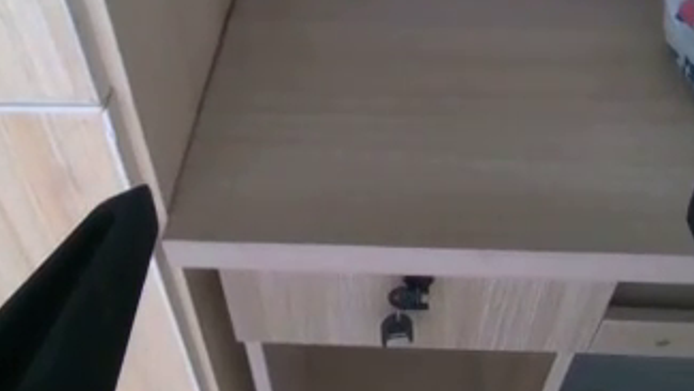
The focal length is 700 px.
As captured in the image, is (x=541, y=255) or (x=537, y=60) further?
(x=537, y=60)

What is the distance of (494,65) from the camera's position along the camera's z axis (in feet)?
1.942

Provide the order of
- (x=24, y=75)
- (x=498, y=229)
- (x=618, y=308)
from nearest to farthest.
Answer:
(x=24, y=75) < (x=498, y=229) < (x=618, y=308)

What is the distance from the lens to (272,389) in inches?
25.82

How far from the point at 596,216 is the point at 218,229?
25.8cm

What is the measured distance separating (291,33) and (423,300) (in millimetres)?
270

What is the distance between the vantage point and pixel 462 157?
0.516 meters

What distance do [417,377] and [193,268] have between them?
1.909ft

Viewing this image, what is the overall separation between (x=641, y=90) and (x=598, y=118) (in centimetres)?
5.4

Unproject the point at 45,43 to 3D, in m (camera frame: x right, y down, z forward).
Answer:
(-0.150, -0.075, 0.354)

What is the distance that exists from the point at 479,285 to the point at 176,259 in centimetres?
21.4

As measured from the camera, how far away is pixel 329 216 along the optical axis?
0.477 metres

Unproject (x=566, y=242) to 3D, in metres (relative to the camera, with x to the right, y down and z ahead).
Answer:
(0.147, 0.032, 0.460)

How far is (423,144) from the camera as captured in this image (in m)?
0.525

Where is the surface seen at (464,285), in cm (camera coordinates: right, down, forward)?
(8.5, 6.6, 50.0)

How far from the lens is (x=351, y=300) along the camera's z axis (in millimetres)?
513

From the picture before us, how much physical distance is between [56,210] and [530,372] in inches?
18.76

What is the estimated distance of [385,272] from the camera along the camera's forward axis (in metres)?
0.469

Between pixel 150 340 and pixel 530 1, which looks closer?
pixel 150 340

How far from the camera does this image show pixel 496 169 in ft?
1.665

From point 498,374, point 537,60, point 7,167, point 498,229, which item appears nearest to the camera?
point 7,167

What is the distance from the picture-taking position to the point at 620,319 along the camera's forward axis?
53.2cm

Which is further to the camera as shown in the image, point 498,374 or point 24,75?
point 498,374
